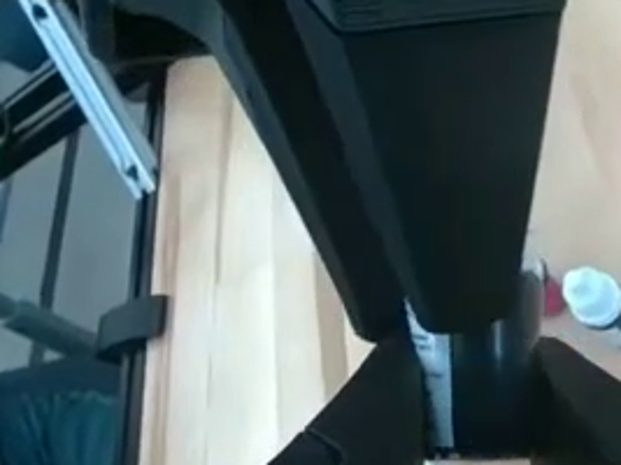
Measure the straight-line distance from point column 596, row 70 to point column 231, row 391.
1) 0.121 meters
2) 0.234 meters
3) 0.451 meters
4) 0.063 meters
2
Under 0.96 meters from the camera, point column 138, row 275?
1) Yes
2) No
1
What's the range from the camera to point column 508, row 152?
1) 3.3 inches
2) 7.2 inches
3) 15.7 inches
1
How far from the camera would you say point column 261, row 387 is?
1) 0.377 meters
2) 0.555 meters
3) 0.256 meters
1
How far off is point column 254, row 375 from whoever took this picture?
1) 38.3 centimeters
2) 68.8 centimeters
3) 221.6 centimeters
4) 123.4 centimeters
1
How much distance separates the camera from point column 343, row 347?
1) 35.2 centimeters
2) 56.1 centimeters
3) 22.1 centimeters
1
